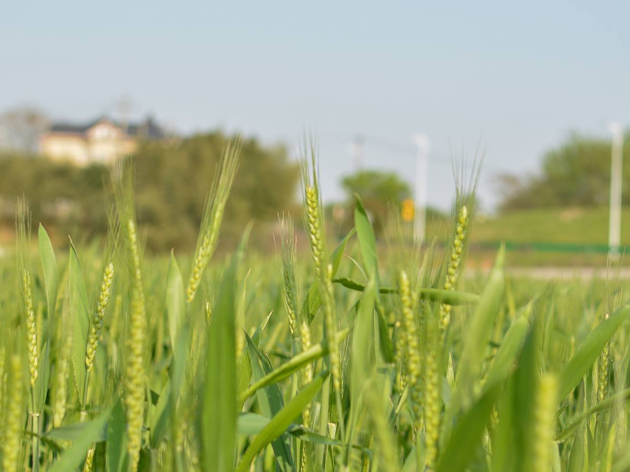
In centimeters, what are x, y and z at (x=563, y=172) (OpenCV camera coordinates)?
(2006, -517, 6116)

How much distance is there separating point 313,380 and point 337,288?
1535 millimetres

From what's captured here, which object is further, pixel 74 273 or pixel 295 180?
pixel 295 180

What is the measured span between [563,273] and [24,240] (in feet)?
20.1

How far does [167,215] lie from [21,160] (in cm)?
1921

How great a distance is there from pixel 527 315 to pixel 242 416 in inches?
16.1

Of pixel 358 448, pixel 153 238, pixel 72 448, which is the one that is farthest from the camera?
pixel 153 238

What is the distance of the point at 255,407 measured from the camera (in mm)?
1438

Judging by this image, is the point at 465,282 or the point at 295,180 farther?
the point at 295,180

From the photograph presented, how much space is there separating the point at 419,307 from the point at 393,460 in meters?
0.39

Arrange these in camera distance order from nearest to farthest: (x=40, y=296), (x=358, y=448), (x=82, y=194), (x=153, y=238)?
(x=358, y=448), (x=40, y=296), (x=153, y=238), (x=82, y=194)

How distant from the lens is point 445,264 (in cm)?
116

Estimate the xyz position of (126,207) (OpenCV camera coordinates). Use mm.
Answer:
(-255, -38, 1021)

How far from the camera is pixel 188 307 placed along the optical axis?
109cm

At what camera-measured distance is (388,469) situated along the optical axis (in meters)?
0.68

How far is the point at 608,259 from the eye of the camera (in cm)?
141

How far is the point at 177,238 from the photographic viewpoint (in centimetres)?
1861

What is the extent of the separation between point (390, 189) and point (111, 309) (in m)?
64.0

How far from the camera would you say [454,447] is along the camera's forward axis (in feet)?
2.28

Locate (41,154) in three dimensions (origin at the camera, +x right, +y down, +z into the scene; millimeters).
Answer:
(-13681, -4062, 37557)

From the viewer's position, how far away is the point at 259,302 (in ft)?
8.23

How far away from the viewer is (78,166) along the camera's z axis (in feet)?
91.8

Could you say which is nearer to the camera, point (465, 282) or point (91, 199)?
point (465, 282)
